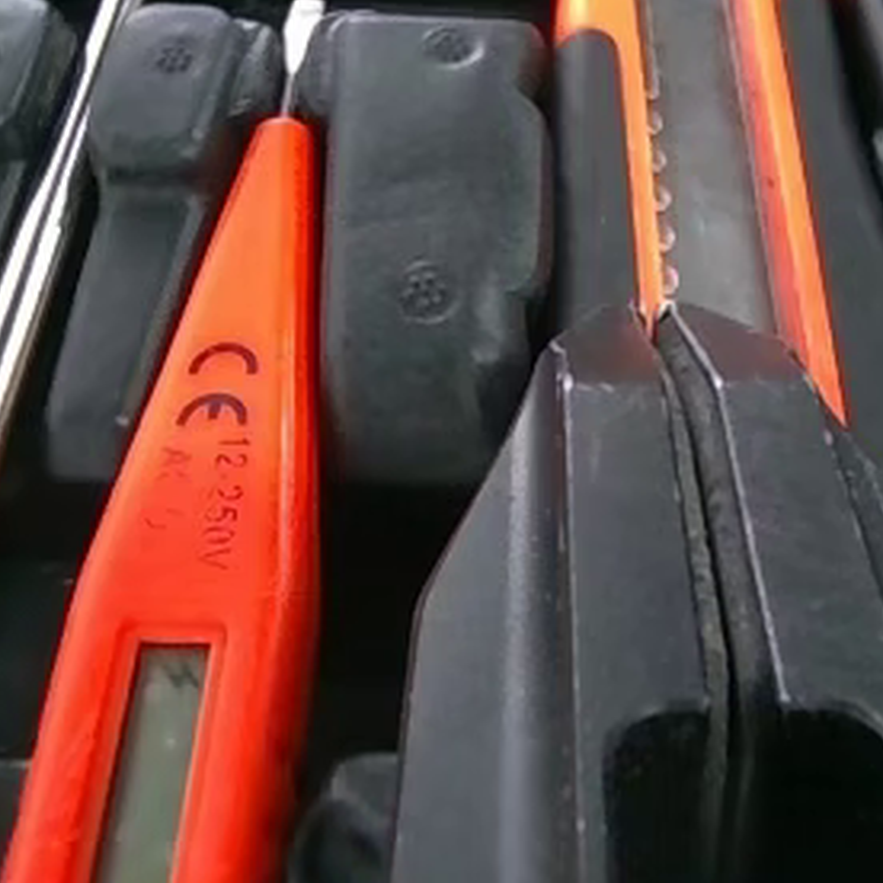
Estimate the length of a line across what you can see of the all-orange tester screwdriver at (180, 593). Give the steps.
Physical span ≈ 1.8 cm
Opposite edges: (82, 570), (318, 626)
Span in pixels = sqrt((318 - 82)^2 + (626 - 570)^2) = 243 px
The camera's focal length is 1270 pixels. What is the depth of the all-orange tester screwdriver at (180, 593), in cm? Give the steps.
Distance from the camera = focal length * physical span / span in pixels = 1270 * 1.8 / 243 = 9.4 cm
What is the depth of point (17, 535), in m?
0.106
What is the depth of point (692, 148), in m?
0.127
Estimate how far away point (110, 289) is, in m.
0.113
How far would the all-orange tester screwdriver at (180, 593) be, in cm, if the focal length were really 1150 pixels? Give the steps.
Distance from the camera = focal length * physical span / span in pixels = 1150 * 1.8 / 243 = 8.5 cm
